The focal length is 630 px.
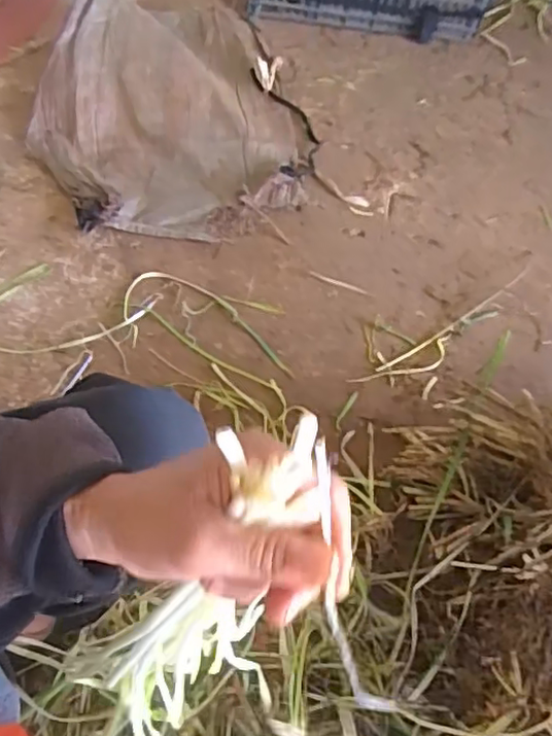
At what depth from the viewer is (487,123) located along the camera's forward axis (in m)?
1.404

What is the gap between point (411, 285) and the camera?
1.112m

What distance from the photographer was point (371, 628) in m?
0.727

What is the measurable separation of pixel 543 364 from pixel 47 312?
765 millimetres

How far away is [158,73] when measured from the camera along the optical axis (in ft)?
3.988

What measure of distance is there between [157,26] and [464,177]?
68.3 centimetres

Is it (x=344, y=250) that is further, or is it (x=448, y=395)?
(x=344, y=250)

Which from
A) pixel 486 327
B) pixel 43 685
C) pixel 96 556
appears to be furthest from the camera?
pixel 486 327

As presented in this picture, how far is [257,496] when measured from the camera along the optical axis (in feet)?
0.801

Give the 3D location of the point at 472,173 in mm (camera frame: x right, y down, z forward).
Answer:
(346, -357, 1316)

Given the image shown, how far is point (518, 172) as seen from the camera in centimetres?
133.3

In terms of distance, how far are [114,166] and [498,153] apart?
2.423 feet

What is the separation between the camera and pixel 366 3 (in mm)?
1501

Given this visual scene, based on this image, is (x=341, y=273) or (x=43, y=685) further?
(x=341, y=273)

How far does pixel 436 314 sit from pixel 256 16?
0.863m

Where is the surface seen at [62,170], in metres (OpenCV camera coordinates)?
(-0.392, -0.351, 1.109)

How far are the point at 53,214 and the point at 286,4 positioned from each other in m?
0.792

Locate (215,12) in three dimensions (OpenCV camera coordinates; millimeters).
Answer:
(-150, -767, 1435)

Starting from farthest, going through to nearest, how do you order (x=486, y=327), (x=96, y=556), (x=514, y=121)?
(x=514, y=121)
(x=486, y=327)
(x=96, y=556)

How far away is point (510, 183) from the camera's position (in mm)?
1313

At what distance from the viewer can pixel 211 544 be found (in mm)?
242

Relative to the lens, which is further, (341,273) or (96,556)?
(341,273)

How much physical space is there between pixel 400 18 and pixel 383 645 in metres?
1.364
